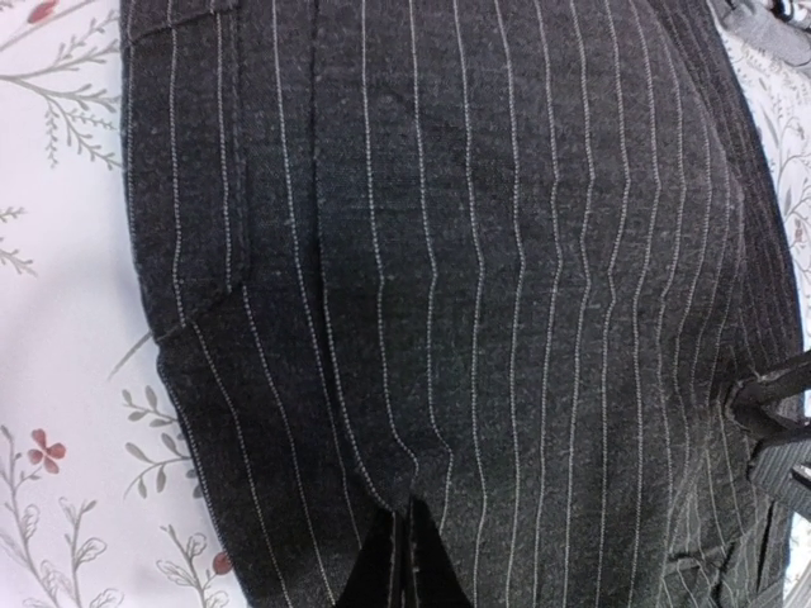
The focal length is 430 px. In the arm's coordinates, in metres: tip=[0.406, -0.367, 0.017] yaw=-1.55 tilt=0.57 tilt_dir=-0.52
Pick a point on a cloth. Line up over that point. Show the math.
Cloth: at (463, 262)
Going straight down, the gripper lands at: (391, 501)
Error right in the image ≈ 0.018 m
Error up in the image ≈ 0.061 m
Image right, in the arm's axes = (cos(yaw), sin(yaw)) = (cos(-1.55), sin(-1.55)) = (0.021, -1.000)
Image up, in the arm's axes = (-sin(yaw), cos(yaw)) = (1.000, 0.021)
Move = error right × image right + error up × image up = 0.018 × (0.021, -1.000) + 0.061 × (1.000, 0.021) = (0.061, -0.017) m
New position = tip + move = (0.406, -0.367) + (0.061, -0.017) = (0.467, -0.384) m
Length of the move = √(0.061² + (-0.017)²) = 0.063 m
Lined up before the move (within 0.02 m)? 0.063 ≥ 0.02, so no
